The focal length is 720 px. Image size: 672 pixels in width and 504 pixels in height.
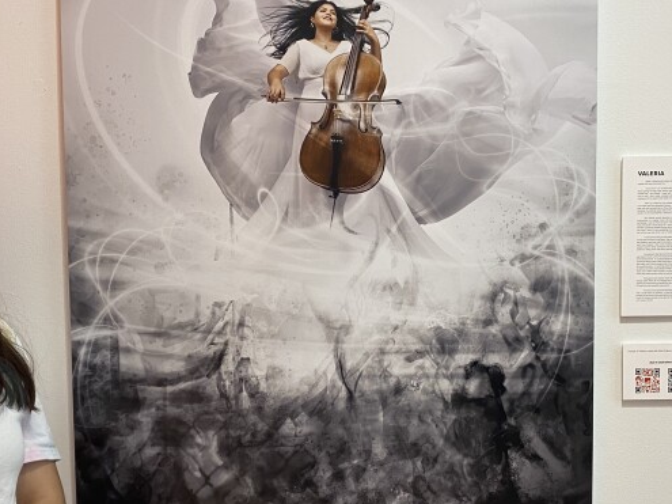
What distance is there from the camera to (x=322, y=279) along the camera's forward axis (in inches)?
57.0

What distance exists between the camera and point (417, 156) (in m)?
1.44

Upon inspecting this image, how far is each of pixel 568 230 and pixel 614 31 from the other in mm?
408

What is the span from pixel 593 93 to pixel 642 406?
649 millimetres

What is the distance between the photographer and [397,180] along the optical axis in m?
1.44

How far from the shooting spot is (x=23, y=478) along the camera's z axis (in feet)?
4.27

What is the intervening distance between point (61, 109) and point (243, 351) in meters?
0.61

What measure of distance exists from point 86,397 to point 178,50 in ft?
2.36

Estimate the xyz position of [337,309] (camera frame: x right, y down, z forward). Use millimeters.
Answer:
(3, 116, 1446)

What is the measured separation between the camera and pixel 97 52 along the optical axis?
144 cm

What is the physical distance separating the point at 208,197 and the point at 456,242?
51 cm

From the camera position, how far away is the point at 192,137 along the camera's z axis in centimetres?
144

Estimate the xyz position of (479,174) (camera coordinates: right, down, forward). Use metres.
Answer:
(0.29, -0.15, 1.44)

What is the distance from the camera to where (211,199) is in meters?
1.45

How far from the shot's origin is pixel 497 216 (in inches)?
56.8

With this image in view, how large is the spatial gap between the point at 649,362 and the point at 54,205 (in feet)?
4.12

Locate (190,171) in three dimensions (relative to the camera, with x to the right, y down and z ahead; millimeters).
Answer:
(-290, -159, 1446)

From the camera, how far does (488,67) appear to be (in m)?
1.43
